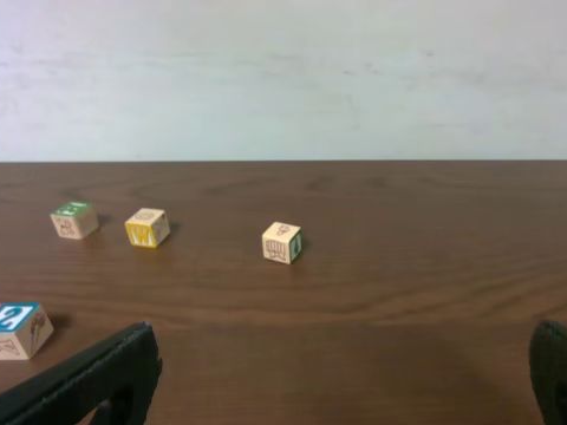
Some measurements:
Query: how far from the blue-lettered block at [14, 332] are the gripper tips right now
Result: 0.294 m.
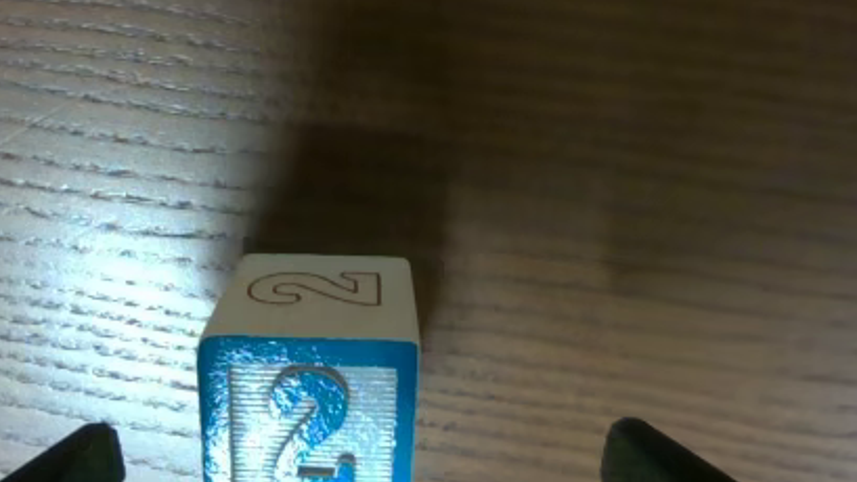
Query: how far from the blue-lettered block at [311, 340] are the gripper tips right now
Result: 0.022 m.
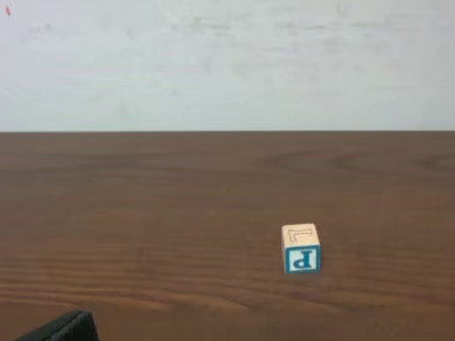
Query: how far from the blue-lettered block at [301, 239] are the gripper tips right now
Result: 0.254 m.
